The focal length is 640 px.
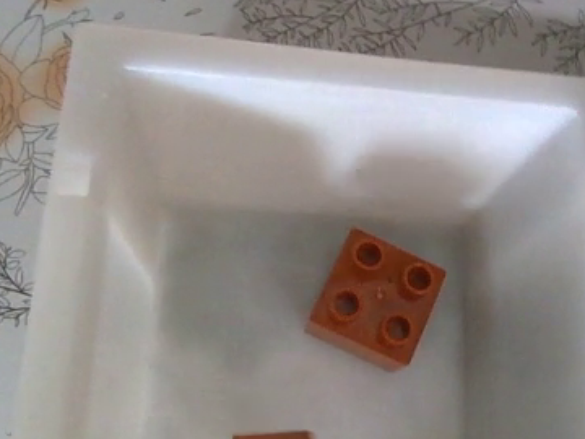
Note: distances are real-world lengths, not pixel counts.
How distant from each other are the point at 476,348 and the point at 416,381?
21 millimetres

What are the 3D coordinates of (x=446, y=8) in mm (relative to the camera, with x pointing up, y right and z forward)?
(79, 58, 244)

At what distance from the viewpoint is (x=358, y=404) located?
19.0 cm

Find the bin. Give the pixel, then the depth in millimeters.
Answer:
(95,301), 127 millimeters

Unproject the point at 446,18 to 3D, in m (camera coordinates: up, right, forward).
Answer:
(0.075, 0.058, 0.243)

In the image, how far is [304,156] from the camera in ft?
0.553

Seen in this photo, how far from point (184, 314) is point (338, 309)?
0.048 meters

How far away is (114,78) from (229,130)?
1.23 inches

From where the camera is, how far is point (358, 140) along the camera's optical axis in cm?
16.0

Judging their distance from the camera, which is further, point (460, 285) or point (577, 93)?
point (460, 285)

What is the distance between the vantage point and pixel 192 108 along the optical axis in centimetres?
14.9

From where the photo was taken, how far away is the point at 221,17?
0.235m

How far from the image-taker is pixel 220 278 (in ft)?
0.650

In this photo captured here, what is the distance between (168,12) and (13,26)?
51 mm

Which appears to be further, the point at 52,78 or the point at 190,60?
the point at 52,78

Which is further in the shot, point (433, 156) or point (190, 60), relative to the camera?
point (433, 156)

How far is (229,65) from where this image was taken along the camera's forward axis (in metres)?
0.139

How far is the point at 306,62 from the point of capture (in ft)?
0.463
